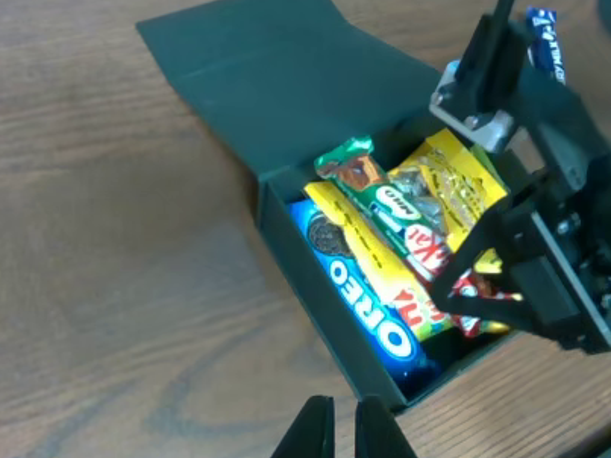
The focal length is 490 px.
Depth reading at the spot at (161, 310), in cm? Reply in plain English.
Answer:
The estimated depth of the spot at (161, 310) from the camera is 38.2 cm.
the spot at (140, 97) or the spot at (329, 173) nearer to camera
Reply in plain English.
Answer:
Of the spot at (140, 97) and the spot at (329, 173), nearest the camera position is the spot at (329, 173).
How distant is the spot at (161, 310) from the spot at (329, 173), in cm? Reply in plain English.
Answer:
A string stretched from the spot at (329, 173) to the spot at (161, 310) would measure 16.6 cm.
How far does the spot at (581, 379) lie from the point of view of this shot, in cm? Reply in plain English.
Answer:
The photo places the spot at (581, 379) at a depth of 40.2 cm.
